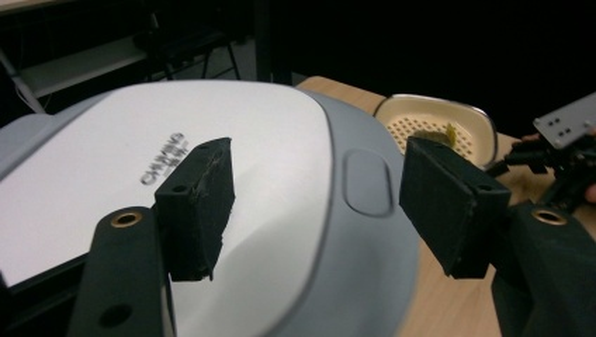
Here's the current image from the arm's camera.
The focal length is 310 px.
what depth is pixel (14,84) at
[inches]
58.1 inches
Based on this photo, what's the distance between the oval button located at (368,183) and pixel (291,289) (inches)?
2.3 inches
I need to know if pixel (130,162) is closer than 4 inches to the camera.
no
